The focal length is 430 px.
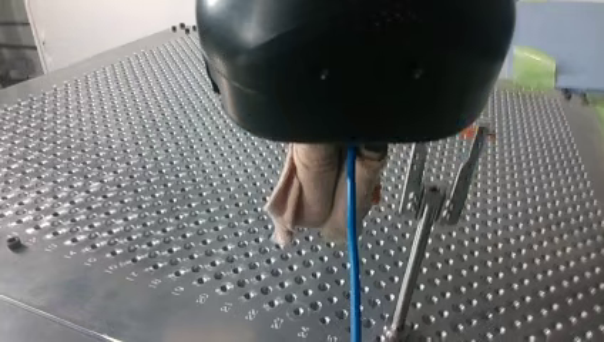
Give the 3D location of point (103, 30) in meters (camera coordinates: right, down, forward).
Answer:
(-0.754, -0.570, 1.610)

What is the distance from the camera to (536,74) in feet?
2.59

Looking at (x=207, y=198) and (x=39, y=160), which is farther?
(x=39, y=160)

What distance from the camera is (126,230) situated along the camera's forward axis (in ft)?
1.25

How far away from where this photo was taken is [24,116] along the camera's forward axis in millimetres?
545

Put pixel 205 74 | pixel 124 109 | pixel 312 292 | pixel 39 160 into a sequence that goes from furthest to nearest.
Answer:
1. pixel 205 74
2. pixel 124 109
3. pixel 39 160
4. pixel 312 292

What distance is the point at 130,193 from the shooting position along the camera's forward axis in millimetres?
426

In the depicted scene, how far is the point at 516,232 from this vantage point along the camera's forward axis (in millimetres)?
407

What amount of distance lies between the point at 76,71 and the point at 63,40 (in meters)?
1.24

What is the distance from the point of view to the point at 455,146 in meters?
0.56

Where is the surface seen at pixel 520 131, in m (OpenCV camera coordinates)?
(0.297, -0.073, 0.605)

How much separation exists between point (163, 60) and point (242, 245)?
50.6 centimetres

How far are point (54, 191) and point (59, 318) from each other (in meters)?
0.17

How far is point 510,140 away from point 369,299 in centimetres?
36.7

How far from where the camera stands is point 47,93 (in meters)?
0.61

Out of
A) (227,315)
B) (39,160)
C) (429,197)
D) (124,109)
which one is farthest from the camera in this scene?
(124,109)

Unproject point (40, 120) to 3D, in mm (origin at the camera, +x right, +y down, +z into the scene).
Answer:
(-331, -80, 539)

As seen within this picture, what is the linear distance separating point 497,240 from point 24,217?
1.395 feet

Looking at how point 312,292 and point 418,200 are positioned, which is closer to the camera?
point 418,200

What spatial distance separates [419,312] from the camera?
32.0 cm

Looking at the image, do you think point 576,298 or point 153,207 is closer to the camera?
point 576,298

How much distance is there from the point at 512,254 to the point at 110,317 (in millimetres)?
329

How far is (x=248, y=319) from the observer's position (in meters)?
0.31
